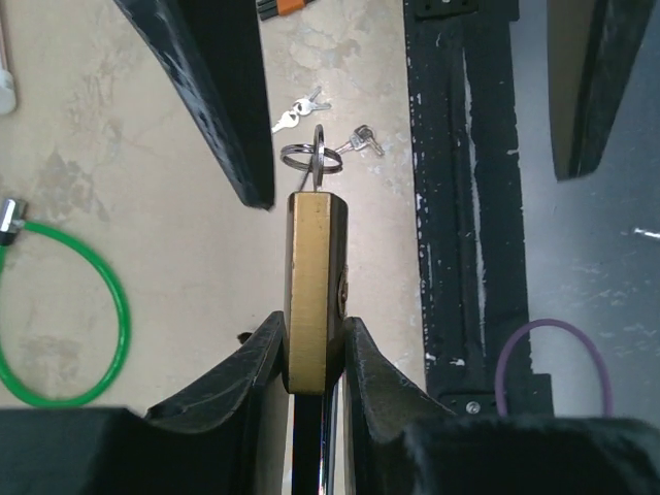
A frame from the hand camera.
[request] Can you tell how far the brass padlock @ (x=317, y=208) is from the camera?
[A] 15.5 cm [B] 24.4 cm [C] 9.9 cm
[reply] C
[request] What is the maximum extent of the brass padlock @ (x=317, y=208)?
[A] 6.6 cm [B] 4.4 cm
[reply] B
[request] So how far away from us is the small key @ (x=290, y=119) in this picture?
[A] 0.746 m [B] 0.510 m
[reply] B
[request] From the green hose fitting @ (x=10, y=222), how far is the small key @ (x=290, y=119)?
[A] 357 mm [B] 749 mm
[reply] A
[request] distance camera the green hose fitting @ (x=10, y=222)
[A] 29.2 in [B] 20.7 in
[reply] B
